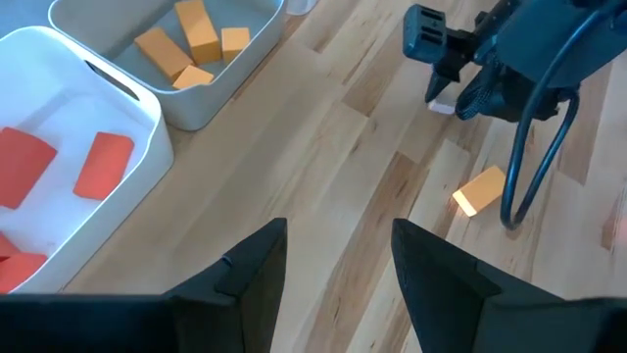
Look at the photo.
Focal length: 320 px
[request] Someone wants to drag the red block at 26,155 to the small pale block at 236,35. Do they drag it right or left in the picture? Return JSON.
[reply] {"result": "right"}
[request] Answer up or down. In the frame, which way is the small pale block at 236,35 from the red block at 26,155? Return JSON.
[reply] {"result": "up"}
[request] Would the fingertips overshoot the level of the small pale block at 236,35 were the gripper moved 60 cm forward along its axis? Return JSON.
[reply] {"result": true}
